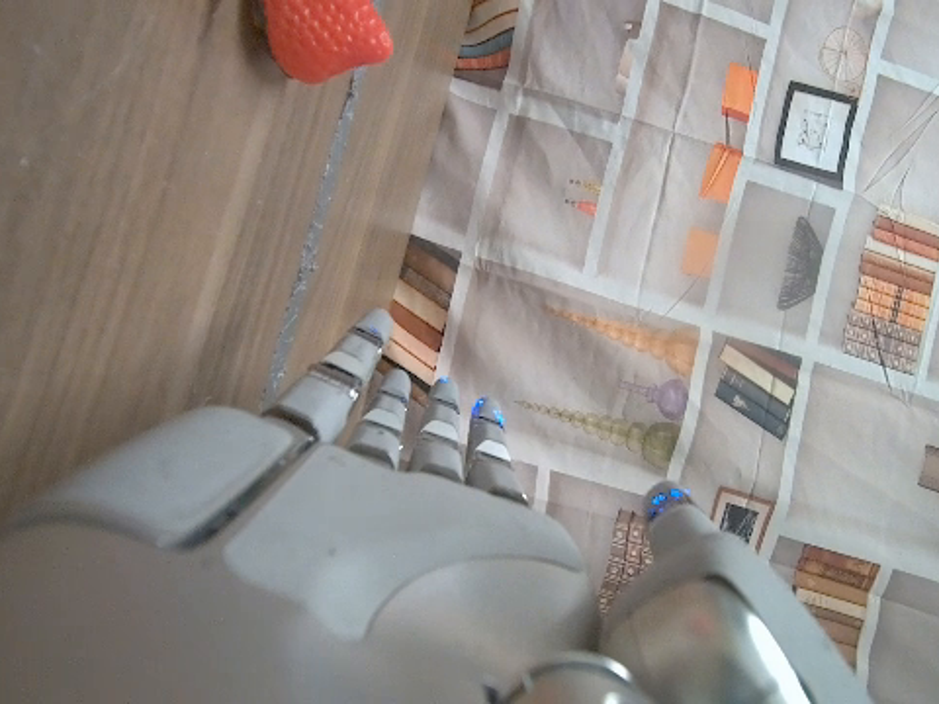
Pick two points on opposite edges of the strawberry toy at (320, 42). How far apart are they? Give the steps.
Actual size: about 4.4 cm
Opposite edges: (268, 42), (392, 42)
Size in the image = 392 - 268 = 124 px
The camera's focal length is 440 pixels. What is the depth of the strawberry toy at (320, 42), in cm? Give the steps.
Depth = focal length * actual size / size in the image = 440 * 4.4 / 124 = 15.6 cm
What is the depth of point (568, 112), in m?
0.536
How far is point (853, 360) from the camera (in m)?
0.557
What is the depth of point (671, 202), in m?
0.544
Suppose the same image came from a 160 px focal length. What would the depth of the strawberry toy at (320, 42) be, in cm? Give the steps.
Depth = focal length * actual size / size in the image = 160 * 4.4 / 124 = 5.7 cm
